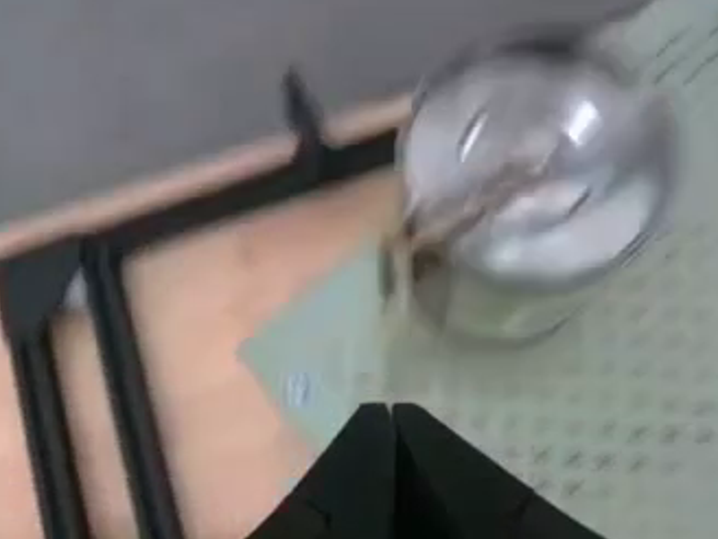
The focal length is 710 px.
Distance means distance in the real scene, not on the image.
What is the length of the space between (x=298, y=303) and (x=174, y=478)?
0.189m

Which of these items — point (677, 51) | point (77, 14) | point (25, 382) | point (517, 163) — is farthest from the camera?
point (77, 14)

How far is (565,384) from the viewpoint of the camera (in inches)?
10.55

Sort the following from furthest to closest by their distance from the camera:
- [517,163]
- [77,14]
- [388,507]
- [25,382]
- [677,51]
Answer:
[77,14], [25,382], [677,51], [517,163], [388,507]

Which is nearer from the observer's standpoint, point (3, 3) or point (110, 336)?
point (110, 336)

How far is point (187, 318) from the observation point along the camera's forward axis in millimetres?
431

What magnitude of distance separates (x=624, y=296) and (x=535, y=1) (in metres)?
1.246

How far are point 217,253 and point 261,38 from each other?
1.048 m

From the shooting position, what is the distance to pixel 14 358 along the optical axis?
39.9 centimetres

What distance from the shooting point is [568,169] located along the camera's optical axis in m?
0.214

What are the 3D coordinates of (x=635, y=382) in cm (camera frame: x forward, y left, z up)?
(26.9, -10.4, -4.3)

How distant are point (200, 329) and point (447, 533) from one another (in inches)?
14.77

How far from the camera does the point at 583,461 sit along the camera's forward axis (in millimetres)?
258

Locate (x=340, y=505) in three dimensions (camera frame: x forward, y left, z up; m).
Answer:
(0.070, 0.002, -0.024)

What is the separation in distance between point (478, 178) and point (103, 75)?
1.316 m

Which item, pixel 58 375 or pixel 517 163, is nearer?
pixel 517 163

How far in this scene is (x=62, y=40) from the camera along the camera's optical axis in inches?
55.17

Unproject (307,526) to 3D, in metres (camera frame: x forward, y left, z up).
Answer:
(0.066, 0.005, -0.024)

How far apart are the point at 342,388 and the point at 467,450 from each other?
18.0 cm

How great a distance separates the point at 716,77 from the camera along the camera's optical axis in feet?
1.034

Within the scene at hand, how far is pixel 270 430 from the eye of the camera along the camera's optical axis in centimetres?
41.4

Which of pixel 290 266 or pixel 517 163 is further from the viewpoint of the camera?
pixel 290 266

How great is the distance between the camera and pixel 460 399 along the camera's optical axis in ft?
0.869
